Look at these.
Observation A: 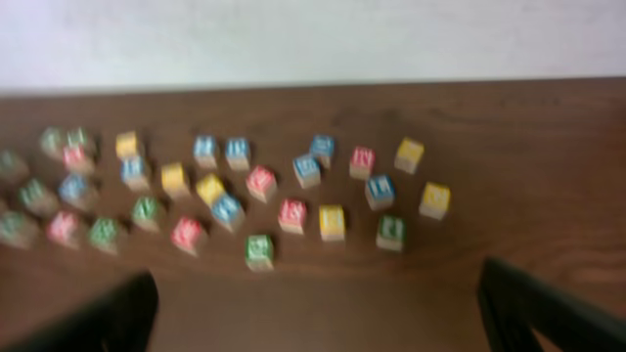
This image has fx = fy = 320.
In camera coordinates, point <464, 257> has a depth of 40 cm.
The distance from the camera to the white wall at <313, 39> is 51 cm.
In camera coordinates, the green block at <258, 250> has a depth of 39 cm.
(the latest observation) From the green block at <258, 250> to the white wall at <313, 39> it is 34 cm.
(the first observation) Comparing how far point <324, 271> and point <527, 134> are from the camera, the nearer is point <324, 271>.
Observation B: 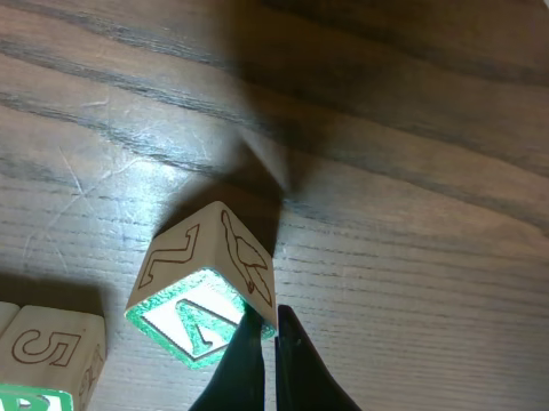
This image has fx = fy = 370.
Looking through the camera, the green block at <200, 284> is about 9 cm away.
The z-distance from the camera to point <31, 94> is 9 cm.
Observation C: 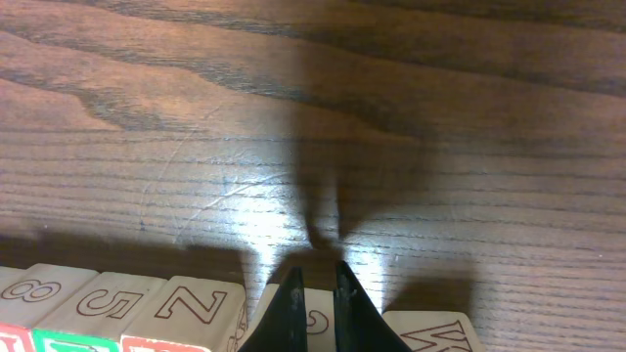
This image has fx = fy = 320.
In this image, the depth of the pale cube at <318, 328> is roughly 10 cm.
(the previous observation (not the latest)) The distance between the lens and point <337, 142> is 10 cm.
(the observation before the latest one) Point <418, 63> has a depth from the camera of 9 cm.
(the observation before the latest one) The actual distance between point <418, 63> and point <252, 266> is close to 7 cm.
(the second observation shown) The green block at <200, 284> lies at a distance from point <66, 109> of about 6 cm.
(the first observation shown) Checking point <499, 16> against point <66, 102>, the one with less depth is point <499, 16>.
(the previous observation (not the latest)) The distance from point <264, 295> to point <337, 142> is 5 cm.
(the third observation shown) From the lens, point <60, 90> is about 11 cm away.
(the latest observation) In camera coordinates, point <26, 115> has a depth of 11 cm.
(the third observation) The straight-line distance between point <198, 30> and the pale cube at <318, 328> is 10 cm.
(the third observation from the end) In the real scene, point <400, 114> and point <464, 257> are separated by 25 cm, point to point.
